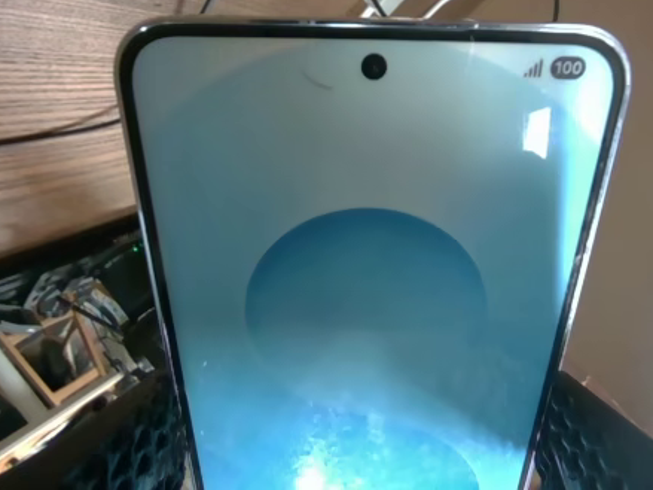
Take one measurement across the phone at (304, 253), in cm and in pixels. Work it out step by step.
Physical span ≈ 7.1 cm
Edge pixels: (148, 253), (588, 253)
Span in the image = 588 - 148 = 440 px
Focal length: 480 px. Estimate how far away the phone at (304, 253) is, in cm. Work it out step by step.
Depth = focal length × physical span / span in the image = 480 × 7.1 / 440 = 7.7 cm
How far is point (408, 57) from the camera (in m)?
0.066
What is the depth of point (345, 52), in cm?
6.5
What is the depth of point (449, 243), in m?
0.077
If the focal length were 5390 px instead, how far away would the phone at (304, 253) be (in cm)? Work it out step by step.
Depth = focal length × physical span / span in the image = 5390 × 7.1 / 440 = 87.0 cm
